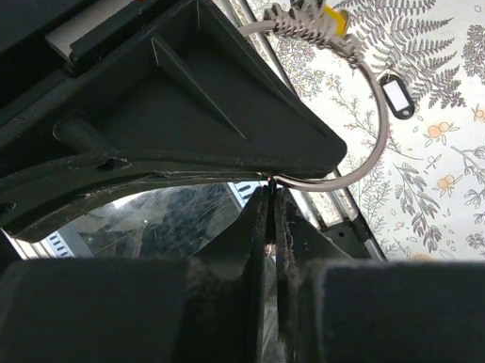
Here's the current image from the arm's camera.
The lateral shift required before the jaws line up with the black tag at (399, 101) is 12 centimetres right.
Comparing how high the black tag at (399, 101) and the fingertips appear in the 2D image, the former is higher.
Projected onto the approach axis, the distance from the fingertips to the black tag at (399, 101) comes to 19 centimetres.
